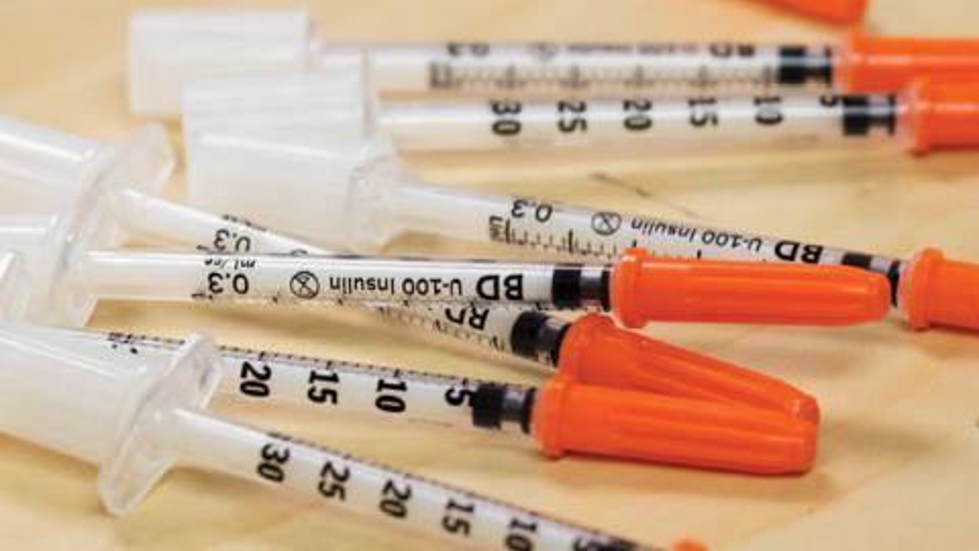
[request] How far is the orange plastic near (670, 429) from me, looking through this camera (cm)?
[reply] 29 cm
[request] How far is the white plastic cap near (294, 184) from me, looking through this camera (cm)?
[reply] 33 cm
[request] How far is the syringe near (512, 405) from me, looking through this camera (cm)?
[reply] 30 cm
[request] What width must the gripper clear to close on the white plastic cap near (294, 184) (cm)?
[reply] 1 cm
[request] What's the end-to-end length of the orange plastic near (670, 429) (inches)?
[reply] 1 in
